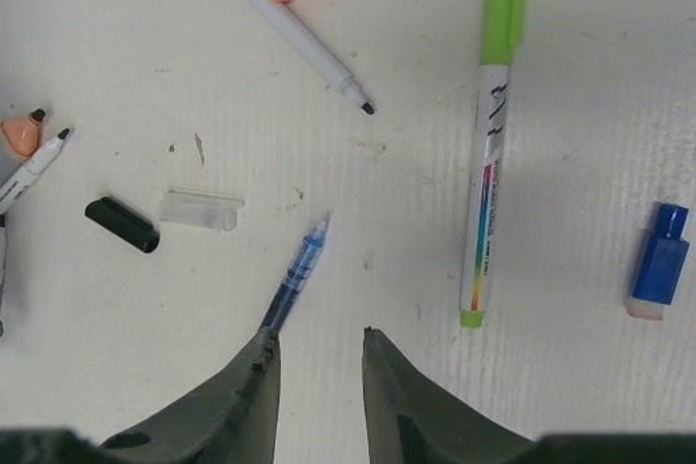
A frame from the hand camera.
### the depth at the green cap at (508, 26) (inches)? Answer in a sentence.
In this image, the depth of the green cap at (508, 26) is roughly 7.3 inches.

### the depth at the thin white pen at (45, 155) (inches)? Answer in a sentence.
In this image, the depth of the thin white pen at (45, 155) is roughly 11.1 inches.

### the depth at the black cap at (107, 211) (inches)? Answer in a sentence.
In this image, the depth of the black cap at (107, 211) is roughly 10.8 inches.

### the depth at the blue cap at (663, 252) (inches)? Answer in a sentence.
In this image, the depth of the blue cap at (663, 252) is roughly 7.1 inches.

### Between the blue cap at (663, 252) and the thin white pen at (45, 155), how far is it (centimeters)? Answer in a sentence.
The Euclidean distance from the thin white pen at (45, 155) to the blue cap at (663, 252) measures 29.0 centimeters.

